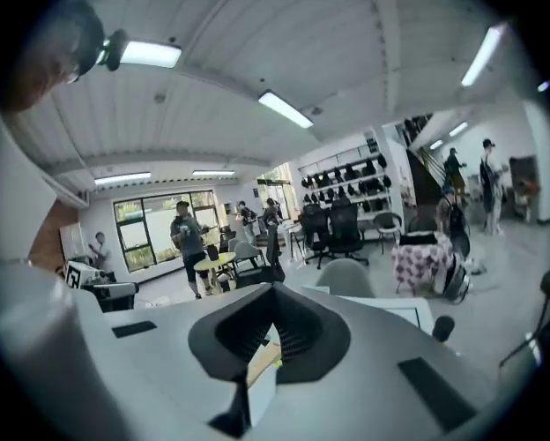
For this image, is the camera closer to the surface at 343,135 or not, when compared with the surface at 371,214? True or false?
false

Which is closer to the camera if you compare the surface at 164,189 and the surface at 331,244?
the surface at 331,244

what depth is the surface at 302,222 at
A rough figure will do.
~8 feet

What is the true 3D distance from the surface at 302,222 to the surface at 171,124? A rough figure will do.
~9 feet

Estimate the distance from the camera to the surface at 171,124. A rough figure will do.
~5 feet

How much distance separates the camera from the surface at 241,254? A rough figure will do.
~7 feet

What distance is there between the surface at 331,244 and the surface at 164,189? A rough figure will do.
~16 feet

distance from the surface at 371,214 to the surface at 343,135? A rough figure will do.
~7 feet

